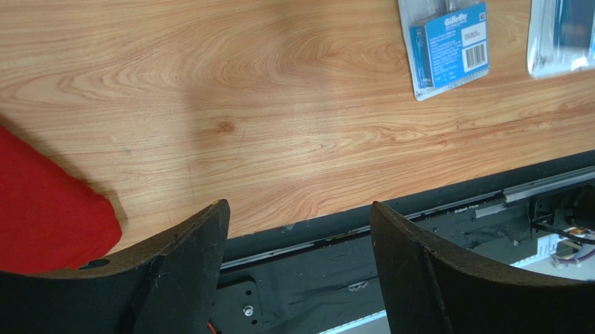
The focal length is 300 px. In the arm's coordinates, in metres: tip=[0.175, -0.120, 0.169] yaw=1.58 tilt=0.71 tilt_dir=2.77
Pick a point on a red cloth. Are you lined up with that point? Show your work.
Red cloth: pixel (61, 231)
Spot straight below the gripper: (252, 153)
Gap right in the picture ≈ -0.161 m
Gap up in the picture ≈ -0.054 m
Picture right, in the arm's axes = (cos(yaw), sin(yaw)) = (cos(1.58), sin(1.58)) = (-0.009, 1.000)
Picture up, in the arm's axes = (-sin(yaw), cos(yaw)) = (-1.000, -0.009)
Move = gap right × picture right + gap up × picture up = -0.161 × (-0.009, 1.000) + (-0.054) × (-1.000, -0.009) = (0.055, -0.161) m
Goal = tip + move = (0.175, -0.120) + (0.055, -0.161) = (0.230, -0.281) m
Distance to move = √(0.055² + (-0.161)²) = 0.170 m
Lined up (within 0.02 m)? 0.170 ≥ 0.02, so no
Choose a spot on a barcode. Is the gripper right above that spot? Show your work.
Barcode: pixel (474, 54)
Spot straight below the gripper: (252, 153)
Gap right in the picture ≈ 0.242 m
Gap up in the picture ≈ 0.104 m
Picture right, in the arm's axes = (cos(yaw), sin(yaw)) = (cos(1.58), sin(1.58)) = (-0.009, 1.000)
Picture up, in the arm's axes = (-sin(yaw), cos(yaw)) = (-1.000, -0.009)
Move = gap right × picture right + gap up × picture up = 0.242 × (-0.009, 1.000) + 0.104 × (-1.000, -0.009) = (-0.106, 0.241) m
Goal = tip + move = (0.175, -0.120) + (-0.106, 0.241) = (0.069, 0.121) m
Distance to move = √((-0.106)² + 0.241²) = 0.263 m
Lined up (within 0.02 m)? 0.263 ≥ 0.02, so no
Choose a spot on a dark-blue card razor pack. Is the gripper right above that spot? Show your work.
Dark-blue card razor pack: pixel (445, 23)
Spot straight below the gripper: (252, 153)
Gap right in the picture ≈ 0.196 m
Gap up in the picture ≈ 0.130 m
Picture right, in the arm's axes = (cos(yaw), sin(yaw)) = (cos(1.58), sin(1.58)) = (-0.009, 1.000)
Picture up, in the arm's axes = (-sin(yaw), cos(yaw)) = (-1.000, -0.009)
Move = gap right × picture right + gap up × picture up = 0.196 × (-0.009, 1.000) + 0.130 × (-1.000, -0.009) = (-0.132, 0.195) m
Goal = tip + move = (0.175, -0.120) + (-0.132, 0.195) = (0.043, 0.075) m
Distance to move = √((-0.132)² + 0.195²) = 0.235 m
Lined up (within 0.02 m)? 0.235 ≥ 0.02, so no
